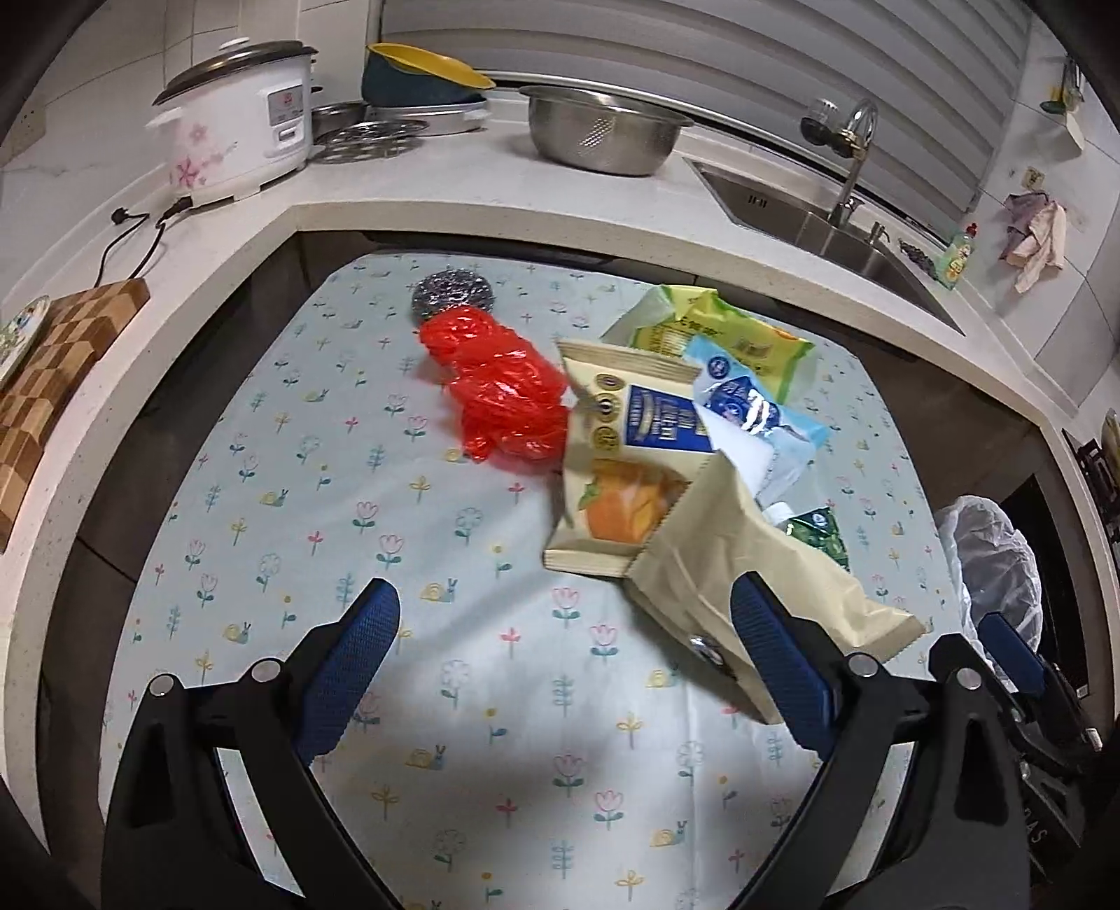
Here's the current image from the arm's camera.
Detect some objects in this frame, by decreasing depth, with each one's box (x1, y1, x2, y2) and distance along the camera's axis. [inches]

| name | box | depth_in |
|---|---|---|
| stainless steel basin | [692, 162, 959, 331] | 31.2 |
| light blue plastic package | [684, 335, 830, 507] | 12.2 |
| green yellow plastic package | [601, 285, 814, 404] | 11.9 |
| red plastic bag | [419, 306, 568, 461] | 10.1 |
| dark green package | [785, 507, 850, 571] | 9.3 |
| beige snack bag | [543, 340, 711, 578] | 8.2 |
| beige snack bag | [626, 453, 925, 723] | 7.9 |

